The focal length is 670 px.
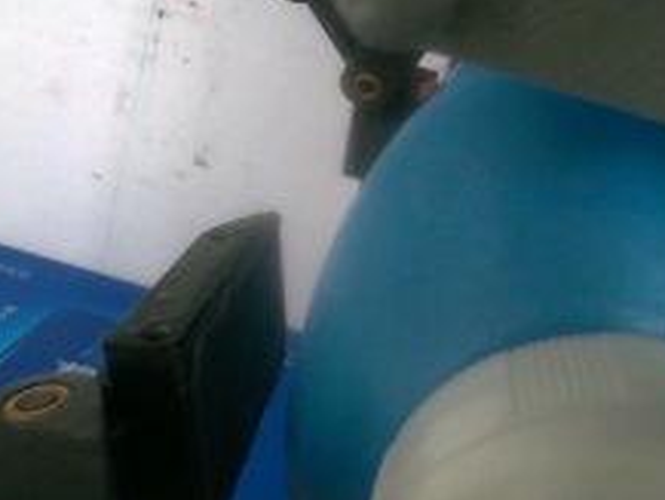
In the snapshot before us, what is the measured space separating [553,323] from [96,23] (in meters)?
0.332

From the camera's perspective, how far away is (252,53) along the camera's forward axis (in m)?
0.339

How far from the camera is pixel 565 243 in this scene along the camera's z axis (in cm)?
7.5

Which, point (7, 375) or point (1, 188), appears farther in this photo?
point (1, 188)

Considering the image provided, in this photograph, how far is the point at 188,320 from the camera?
0.103 m

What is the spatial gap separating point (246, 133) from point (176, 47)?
5.5cm

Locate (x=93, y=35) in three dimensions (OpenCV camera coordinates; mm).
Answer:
(-119, -109, 351)

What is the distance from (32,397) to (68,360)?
224mm

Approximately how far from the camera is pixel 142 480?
0.106 meters

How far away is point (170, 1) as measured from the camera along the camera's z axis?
13.31 inches

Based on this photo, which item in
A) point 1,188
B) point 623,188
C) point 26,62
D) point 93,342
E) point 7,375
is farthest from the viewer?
point 1,188

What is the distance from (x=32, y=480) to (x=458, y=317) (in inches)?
2.04

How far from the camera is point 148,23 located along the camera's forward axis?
344 mm

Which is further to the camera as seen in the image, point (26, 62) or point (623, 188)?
point (26, 62)

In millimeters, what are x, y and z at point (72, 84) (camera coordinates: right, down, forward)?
(-133, -86, 361)

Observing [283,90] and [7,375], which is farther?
[283,90]

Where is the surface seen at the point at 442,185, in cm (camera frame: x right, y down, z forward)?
(1.4, -0.8, 8.4)

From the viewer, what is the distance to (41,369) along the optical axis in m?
0.298

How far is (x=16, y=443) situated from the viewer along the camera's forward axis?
8.8cm

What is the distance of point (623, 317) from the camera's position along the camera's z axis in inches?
2.84

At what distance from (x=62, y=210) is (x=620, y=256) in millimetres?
361

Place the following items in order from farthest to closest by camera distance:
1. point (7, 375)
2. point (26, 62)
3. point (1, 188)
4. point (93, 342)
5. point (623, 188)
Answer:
point (1, 188) → point (26, 62) → point (93, 342) → point (7, 375) → point (623, 188)

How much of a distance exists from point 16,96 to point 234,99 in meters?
0.116
